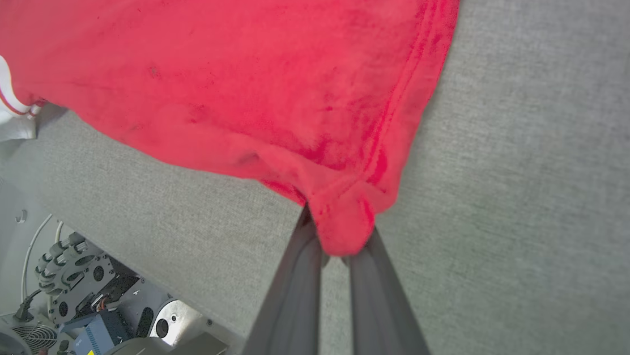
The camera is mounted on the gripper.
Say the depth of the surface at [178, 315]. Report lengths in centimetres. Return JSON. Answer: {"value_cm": 43.7}
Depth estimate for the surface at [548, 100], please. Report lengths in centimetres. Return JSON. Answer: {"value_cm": 11.3}
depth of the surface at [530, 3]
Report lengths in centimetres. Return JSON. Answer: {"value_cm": 11.8}
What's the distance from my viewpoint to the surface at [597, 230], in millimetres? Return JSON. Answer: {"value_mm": 106}
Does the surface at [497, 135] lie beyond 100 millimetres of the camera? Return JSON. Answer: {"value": true}
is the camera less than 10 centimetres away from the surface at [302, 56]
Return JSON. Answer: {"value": false}
